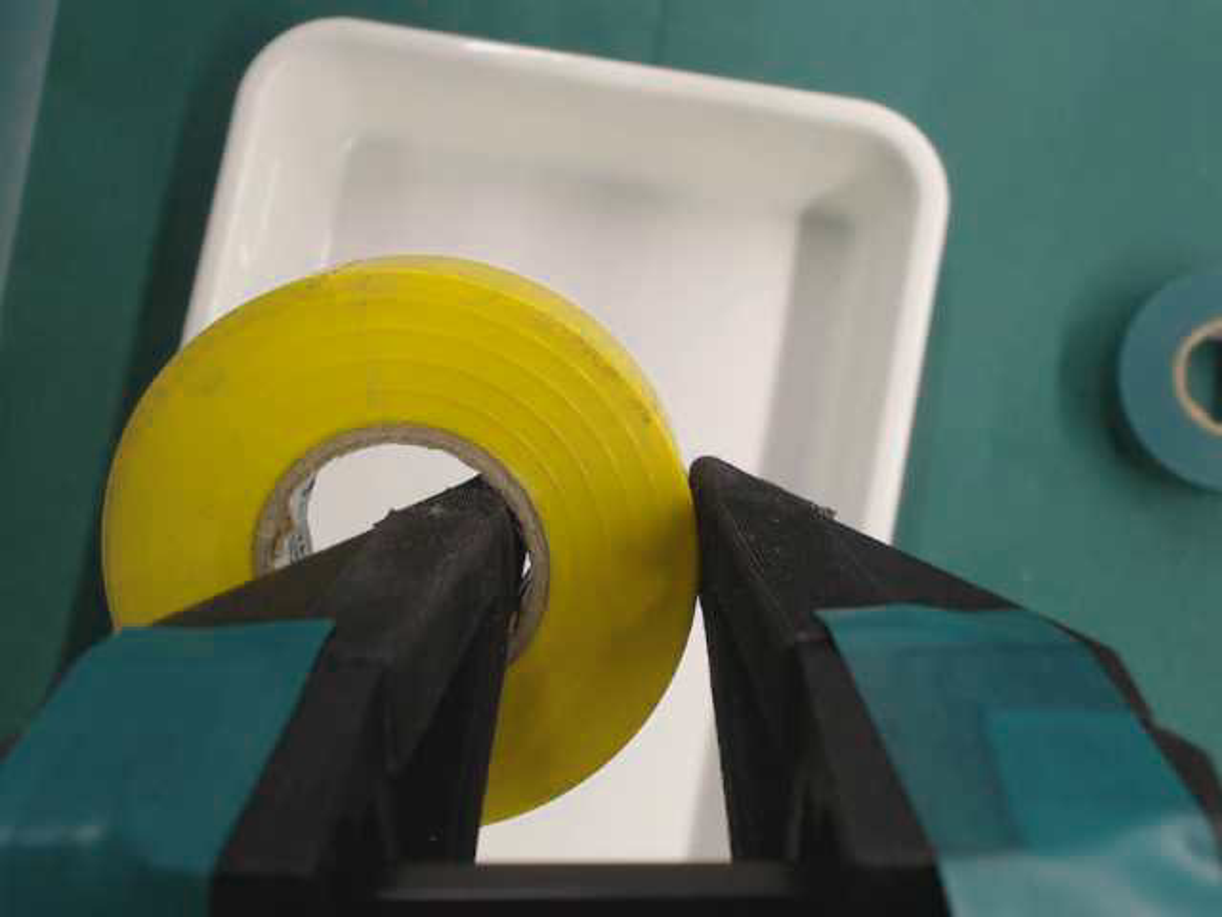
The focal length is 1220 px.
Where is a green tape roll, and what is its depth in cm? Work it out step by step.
Pixel: (1173, 425)
Edge pixels: (1170, 285), (1170, 469)
Span in pixels = 469 - 285 = 184 px
Actual span: about 5.9 cm
Distance = focal length * actual span / span in pixels = 1220 * 5.9 / 184 = 39.1 cm
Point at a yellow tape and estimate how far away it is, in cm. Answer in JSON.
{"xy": [447, 344], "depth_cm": 13.9}
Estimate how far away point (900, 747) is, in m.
0.080
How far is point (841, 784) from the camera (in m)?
0.077
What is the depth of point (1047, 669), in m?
0.087
